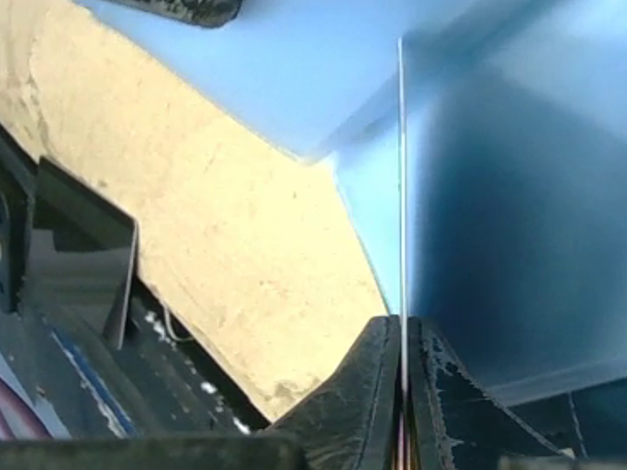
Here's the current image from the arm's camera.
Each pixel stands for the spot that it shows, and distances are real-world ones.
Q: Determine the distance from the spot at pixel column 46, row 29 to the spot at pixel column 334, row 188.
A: 17.7 centimetres.
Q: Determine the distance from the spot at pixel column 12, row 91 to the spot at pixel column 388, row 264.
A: 25.7 centimetres.
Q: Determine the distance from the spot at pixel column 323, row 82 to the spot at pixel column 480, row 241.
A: 4.4 centimetres.
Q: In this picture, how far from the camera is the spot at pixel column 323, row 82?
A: 14.7 centimetres.
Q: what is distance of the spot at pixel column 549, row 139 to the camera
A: 12.0 centimetres.
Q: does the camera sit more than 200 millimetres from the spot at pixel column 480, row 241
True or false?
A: False.
